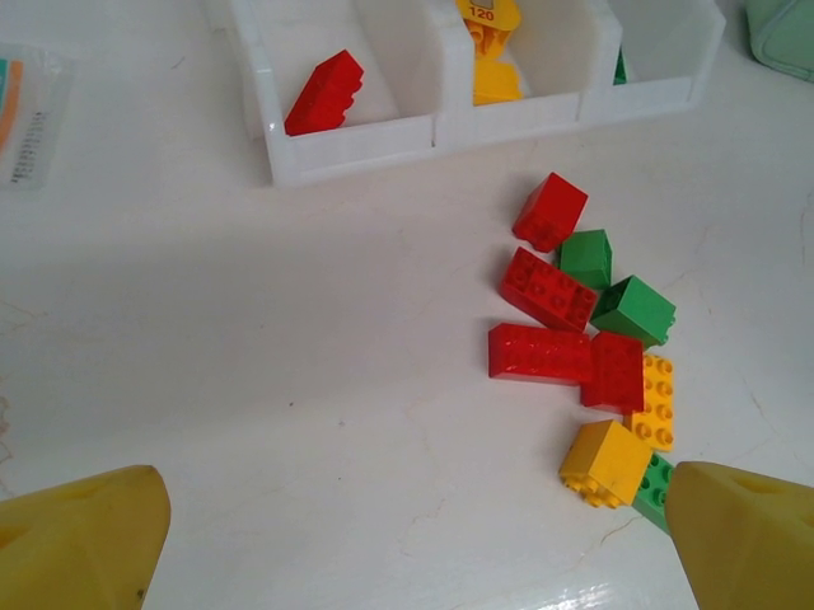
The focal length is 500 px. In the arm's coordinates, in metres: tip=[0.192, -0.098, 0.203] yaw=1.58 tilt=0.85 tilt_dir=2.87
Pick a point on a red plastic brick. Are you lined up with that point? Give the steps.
Red plastic brick: pixel (326, 95)
Going straight down, the gripper lands at: (310, 490)
Error right in the image ≈ -0.007 m (measured parallel to the ground, though from here the point appears right of the landing spot)
Error up in the image ≈ 0.235 m
Image right, in the arm's axes = (cos(yaw), sin(yaw)) = (cos(1.58), sin(1.58)) = (-0.009, 1.000)
Image up, in the arm's axes = (-sin(yaw), cos(yaw)) = (-1.000, -0.009)
Move = error right × image right + error up × image up = -0.007 × (-0.009, 1.000) + 0.235 × (-1.000, -0.009) = (-0.235, -0.009) m
New position = tip + move = (0.192, -0.098) + (-0.235, -0.009) = (-0.043, -0.107) m
Length of the move = √((-0.235)² + (-0.009)²) = 0.235 m
Lined up (within 0.02 m)? 0.235 ≥ 0.02, so no
